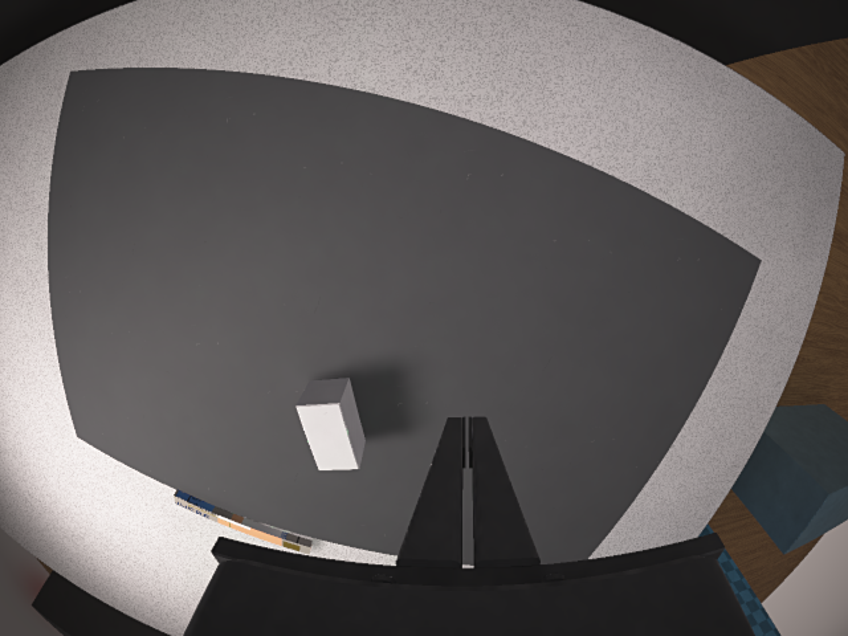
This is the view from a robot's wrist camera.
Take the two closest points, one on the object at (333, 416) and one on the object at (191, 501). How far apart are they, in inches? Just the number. 6.2
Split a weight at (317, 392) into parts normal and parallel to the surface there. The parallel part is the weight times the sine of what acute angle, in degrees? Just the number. 90
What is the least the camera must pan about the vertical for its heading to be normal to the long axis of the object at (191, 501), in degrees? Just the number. 18
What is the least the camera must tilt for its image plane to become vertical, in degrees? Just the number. 70
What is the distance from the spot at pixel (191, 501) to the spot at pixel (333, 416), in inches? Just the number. 10.3
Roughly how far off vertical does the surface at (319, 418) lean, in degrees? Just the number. 90
